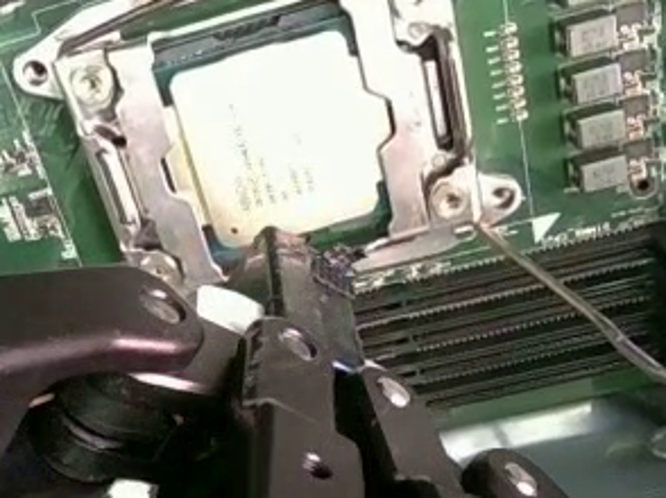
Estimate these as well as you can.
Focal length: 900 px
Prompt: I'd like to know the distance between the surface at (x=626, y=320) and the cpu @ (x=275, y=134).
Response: ~0.101 meters

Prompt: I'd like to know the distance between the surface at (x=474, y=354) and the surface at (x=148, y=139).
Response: ~0.099 meters

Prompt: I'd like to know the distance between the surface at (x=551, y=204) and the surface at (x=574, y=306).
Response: ~0.028 meters

